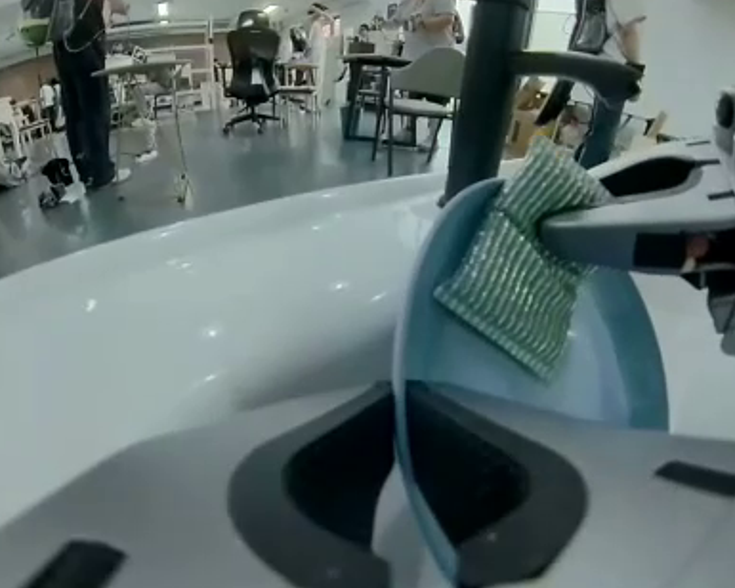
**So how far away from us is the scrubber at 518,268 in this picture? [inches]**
5.7 in

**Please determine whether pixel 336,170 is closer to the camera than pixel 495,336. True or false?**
false

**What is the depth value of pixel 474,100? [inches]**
5.9 in

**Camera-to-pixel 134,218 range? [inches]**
43.3 in

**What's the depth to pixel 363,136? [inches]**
90.2 in

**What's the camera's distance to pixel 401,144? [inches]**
86.3 in

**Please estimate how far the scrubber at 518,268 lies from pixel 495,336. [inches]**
1.6 in

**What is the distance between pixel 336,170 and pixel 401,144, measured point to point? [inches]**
33.1 in

